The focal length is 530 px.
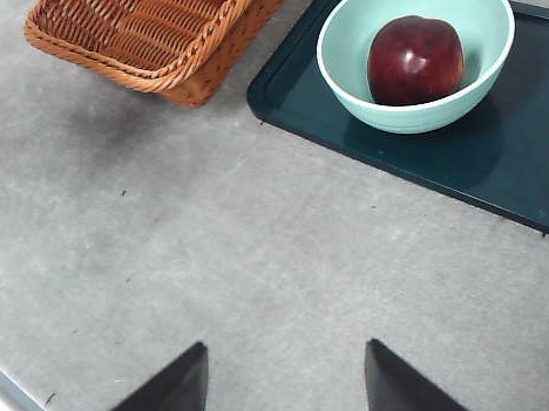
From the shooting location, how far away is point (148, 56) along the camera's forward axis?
0.483 metres

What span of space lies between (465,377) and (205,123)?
0.273m

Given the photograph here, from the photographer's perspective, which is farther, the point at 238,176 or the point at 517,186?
the point at 238,176

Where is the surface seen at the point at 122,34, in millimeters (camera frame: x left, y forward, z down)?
(142, 510, -161)

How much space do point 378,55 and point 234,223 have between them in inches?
5.87

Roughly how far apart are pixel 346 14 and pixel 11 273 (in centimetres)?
31.8

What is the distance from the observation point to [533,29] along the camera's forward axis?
38.5cm

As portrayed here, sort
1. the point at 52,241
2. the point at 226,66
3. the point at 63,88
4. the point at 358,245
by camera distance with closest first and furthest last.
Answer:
the point at 358,245
the point at 52,241
the point at 226,66
the point at 63,88

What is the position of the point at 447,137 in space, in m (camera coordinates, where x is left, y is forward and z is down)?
(-0.117, 0.360, -0.046)

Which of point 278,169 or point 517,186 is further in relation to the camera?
point 278,169

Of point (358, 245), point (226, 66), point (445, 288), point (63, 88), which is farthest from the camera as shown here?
point (63, 88)

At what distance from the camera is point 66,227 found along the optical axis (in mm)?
422

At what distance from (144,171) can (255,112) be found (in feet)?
0.328

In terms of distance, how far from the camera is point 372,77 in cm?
35.4

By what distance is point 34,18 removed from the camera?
1.541 feet

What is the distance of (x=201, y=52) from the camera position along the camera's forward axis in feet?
1.274

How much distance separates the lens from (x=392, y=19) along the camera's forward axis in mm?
354

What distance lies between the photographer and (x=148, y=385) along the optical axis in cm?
9.8

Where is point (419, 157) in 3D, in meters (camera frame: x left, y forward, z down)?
(-0.098, 0.358, -0.032)

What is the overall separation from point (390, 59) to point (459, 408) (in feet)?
0.922

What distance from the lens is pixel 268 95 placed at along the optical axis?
0.428m

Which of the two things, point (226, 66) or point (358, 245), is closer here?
point (358, 245)

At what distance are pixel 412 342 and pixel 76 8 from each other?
0.410m
